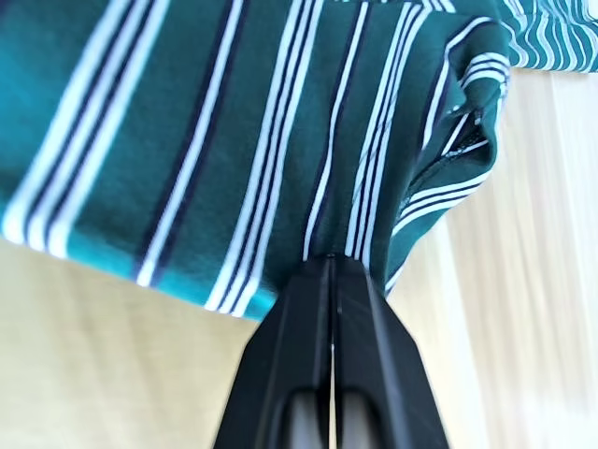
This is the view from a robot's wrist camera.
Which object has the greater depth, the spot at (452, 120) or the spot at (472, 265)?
The spot at (472, 265)
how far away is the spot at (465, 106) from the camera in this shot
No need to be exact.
Roughly 13 cm
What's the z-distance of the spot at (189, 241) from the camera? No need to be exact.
Roughly 8 cm
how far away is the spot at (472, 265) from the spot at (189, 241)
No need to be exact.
Roughly 14 cm
